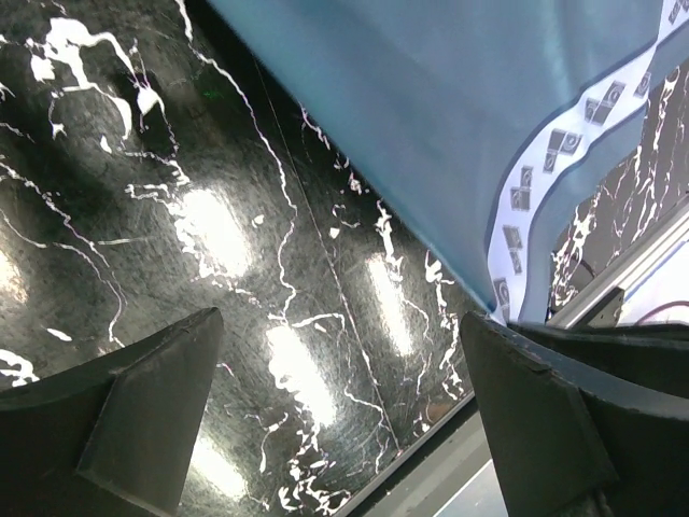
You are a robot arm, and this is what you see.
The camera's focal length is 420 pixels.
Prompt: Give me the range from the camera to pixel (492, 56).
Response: 258 mm.

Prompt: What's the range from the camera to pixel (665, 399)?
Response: 71 mm.

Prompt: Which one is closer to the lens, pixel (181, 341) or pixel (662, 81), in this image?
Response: Pixel (181, 341).

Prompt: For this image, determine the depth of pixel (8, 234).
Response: 157 mm.

